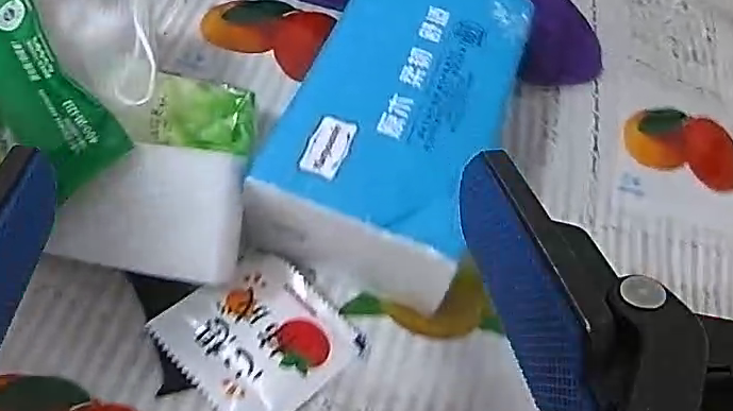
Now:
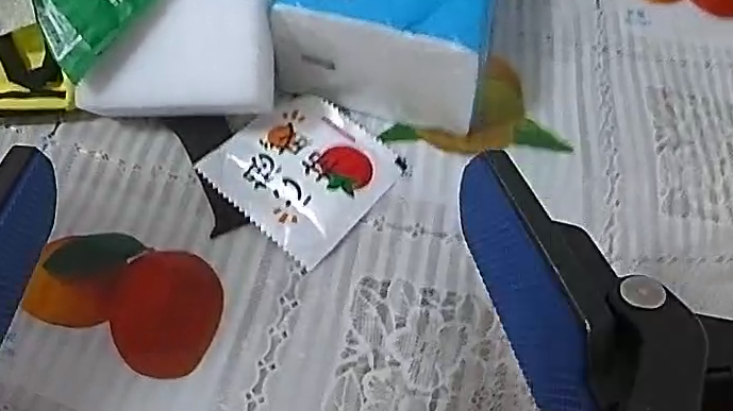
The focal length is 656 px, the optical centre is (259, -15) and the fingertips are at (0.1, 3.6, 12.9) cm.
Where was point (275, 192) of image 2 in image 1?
[227, 362]
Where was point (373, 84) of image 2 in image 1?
[344, 258]
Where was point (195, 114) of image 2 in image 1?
[151, 275]
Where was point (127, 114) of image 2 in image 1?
[80, 262]
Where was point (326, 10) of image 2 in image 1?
[302, 193]
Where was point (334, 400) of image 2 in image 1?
out of view
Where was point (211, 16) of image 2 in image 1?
[178, 186]
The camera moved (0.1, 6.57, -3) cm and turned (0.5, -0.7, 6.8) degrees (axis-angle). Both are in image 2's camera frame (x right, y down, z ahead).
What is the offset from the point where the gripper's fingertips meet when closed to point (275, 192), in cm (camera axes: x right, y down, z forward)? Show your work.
Same point in image 1: (227, 362)
Lens distortion: too large to triangulate
Depth ≈ 25.3 cm
Right of the camera ≈ 0.7 cm
Down from the camera ≈ 8.3 cm
Offset = (right, down, depth) - fingertips = (0.7, 8.3, 25.3) - (0.1, 3.6, 12.9) = (0.6, 4.7, 12.4) cm
Between the fingers? no
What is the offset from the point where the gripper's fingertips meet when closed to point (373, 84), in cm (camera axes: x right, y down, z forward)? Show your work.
Same point in image 1: (344, 258)
Lens distortion: too large to triangulate
Depth ≈ 27.3 cm
Right of the camera ≈ 4.9 cm
Down from the camera ≈ 4.2 cm
Offset = (right, down, depth) - fingertips = (4.9, 4.2, 27.3) - (0.1, 3.6, 12.9) = (4.8, 0.6, 14.4) cm
Between the fingers? no
